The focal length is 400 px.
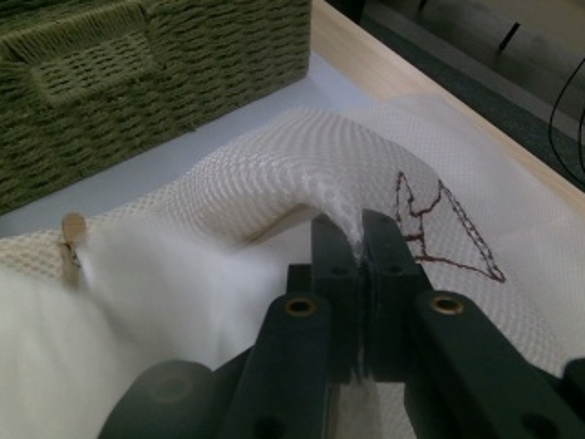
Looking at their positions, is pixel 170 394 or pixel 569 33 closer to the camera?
pixel 170 394

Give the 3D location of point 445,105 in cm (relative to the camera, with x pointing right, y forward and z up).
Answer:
(16.3, 41.3, 12.2)

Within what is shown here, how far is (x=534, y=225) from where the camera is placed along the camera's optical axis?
0.302 m

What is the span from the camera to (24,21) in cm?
45.4

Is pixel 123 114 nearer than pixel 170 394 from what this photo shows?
No

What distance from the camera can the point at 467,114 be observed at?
408 millimetres

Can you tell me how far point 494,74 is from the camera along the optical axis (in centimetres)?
142.2

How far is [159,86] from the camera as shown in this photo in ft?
1.057

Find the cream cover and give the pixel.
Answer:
(313,172)

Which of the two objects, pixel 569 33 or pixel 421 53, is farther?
pixel 421 53

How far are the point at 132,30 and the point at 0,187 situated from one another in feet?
0.490

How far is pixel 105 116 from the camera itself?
1.022ft

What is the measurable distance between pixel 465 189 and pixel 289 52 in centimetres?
20.6

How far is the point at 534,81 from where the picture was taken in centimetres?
139.0

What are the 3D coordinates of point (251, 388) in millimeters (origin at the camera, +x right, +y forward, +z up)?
(-5, 53, -22)

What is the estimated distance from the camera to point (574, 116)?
1.268m

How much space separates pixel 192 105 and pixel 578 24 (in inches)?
49.25
